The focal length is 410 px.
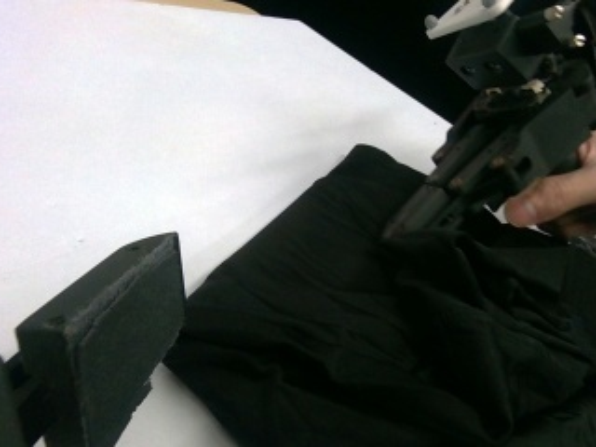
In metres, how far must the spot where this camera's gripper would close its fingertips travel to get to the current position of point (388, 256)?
0.094

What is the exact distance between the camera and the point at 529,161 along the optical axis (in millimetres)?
186

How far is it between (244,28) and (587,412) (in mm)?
423

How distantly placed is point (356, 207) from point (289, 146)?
2.88 inches

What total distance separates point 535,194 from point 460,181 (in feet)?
0.141

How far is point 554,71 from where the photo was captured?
0.188m

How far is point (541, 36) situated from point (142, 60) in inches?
9.84

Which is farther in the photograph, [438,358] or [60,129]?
[60,129]

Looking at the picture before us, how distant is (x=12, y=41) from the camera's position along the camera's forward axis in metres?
0.252

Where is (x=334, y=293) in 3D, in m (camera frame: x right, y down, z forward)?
(0.016, 0.031, 0.176)

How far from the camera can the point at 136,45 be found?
1.001ft

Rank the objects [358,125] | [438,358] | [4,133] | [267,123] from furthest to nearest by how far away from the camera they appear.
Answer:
[358,125], [267,123], [4,133], [438,358]

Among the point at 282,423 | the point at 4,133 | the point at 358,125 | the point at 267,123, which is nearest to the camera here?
the point at 282,423

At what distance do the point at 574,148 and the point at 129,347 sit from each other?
211mm

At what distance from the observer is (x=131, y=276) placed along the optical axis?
0.239 feet

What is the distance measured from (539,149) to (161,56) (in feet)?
0.861

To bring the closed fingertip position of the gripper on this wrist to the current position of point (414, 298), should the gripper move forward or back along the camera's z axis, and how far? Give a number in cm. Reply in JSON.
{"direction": "forward", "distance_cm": 6.6}

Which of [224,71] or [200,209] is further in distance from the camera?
[224,71]

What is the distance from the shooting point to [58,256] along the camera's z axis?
0.157 m

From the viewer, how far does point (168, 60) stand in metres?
0.305

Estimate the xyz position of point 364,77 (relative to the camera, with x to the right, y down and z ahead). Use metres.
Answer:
(0.074, -0.162, 0.443)

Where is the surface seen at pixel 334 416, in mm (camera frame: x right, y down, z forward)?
(12, 60, 125)

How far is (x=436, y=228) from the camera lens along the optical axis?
202 millimetres

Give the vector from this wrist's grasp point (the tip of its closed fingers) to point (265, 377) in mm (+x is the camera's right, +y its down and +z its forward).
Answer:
(-30, 41, 17)

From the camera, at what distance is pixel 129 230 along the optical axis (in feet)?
0.579

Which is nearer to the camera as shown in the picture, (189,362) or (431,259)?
(189,362)

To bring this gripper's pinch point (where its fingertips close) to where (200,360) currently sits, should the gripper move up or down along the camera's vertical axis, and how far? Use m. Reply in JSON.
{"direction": "down", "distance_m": 0.034}
